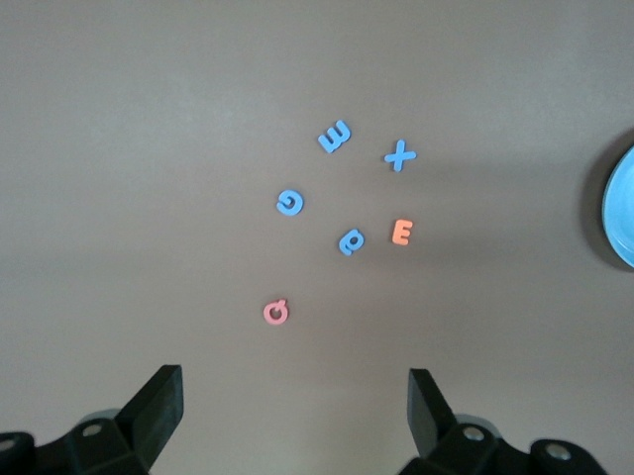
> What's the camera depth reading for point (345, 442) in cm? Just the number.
58.4
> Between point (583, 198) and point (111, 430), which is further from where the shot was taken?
point (583, 198)
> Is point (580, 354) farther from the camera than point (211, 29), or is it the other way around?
point (580, 354)
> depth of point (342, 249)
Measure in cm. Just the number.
50.5
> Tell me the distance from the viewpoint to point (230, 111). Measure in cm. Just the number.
47.2
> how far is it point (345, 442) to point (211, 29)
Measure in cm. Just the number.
59.9
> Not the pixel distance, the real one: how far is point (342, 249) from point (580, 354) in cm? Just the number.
37.4
